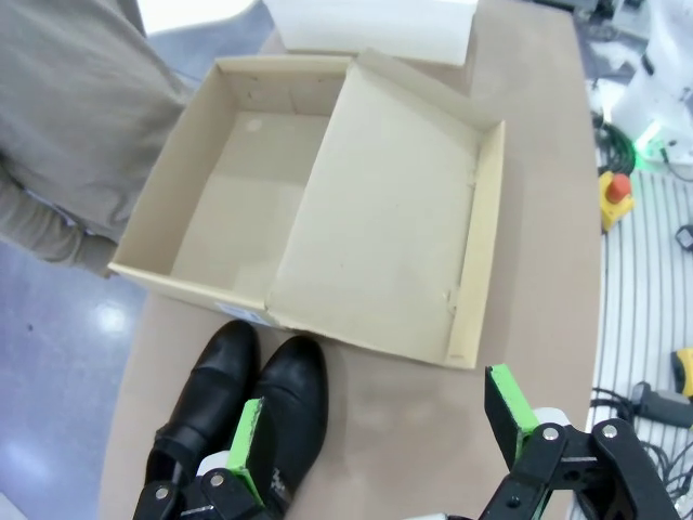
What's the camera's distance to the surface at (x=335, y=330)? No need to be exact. I'd say 37 cm.
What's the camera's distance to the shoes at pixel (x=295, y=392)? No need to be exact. I'd say 40 cm.
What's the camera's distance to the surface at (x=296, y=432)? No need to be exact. I'd say 39 cm.
